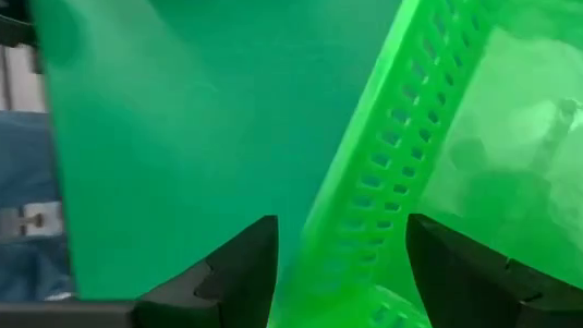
In camera coordinates, the spot at pixel (235, 94) has a depth of 18.9 cm.
In camera coordinates, the spot at pixel (324, 218) has a depth of 9.8 cm.
In camera coordinates, the spot at pixel (397, 270) has a depth of 13.7 cm.
In camera coordinates, the spot at pixel (201, 23) has a depth of 20.6 cm.
